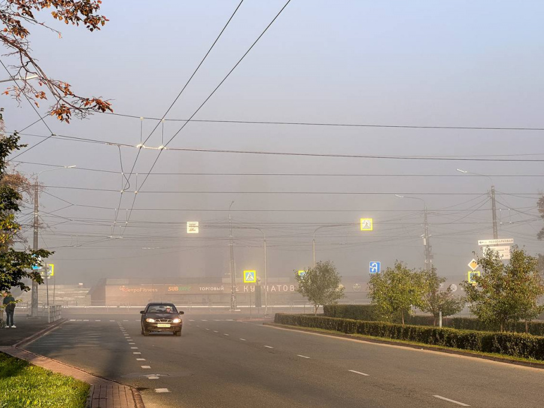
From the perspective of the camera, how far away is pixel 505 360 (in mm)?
20253

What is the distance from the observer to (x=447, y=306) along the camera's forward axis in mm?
37845

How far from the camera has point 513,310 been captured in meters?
24.1

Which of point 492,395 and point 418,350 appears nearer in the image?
point 492,395

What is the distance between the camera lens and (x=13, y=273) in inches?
600

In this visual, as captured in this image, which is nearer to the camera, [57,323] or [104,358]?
[104,358]

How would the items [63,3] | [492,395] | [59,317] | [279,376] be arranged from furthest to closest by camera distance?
[59,317] → [279,376] → [492,395] → [63,3]

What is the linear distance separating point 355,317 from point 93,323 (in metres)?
20.0

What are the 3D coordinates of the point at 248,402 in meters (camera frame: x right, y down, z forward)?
(-0.44, 3.78, 11.99)

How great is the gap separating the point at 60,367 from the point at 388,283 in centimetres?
2003

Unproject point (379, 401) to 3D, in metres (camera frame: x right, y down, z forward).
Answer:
(2.04, 3.76, 12.09)

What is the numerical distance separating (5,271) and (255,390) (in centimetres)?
625

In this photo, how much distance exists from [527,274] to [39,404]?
19633mm

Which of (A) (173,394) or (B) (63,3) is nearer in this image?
(B) (63,3)

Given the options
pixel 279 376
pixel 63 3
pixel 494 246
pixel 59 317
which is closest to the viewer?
pixel 63 3

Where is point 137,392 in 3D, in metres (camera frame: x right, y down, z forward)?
(-2.73, 3.85, 12.84)

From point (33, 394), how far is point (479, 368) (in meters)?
12.5

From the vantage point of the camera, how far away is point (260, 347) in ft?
84.6

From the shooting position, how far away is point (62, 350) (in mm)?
23574

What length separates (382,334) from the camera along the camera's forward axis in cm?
3047

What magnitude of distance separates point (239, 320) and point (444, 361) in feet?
117

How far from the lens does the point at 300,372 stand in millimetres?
16903

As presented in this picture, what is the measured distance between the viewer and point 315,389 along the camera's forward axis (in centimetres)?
1361
